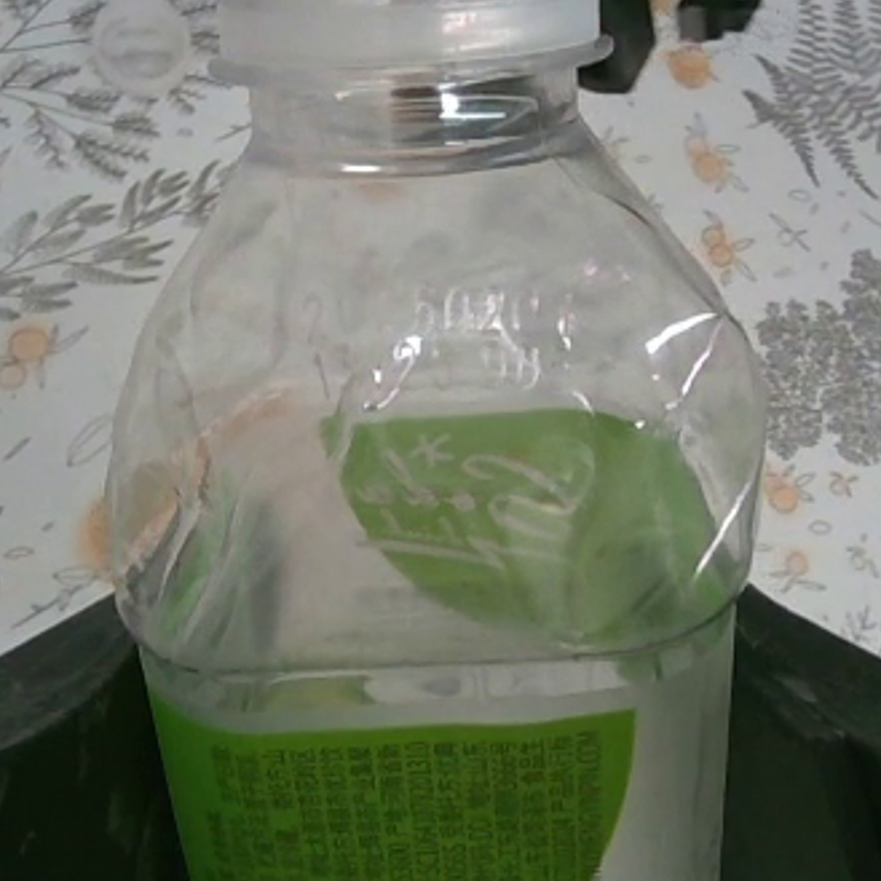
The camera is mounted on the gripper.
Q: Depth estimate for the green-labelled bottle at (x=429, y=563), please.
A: 7.8 centimeters
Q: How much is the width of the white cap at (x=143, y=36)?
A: 3.5 centimeters
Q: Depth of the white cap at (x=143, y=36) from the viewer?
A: 36.6 centimeters
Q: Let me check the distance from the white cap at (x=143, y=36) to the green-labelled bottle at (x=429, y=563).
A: 33.7 centimeters
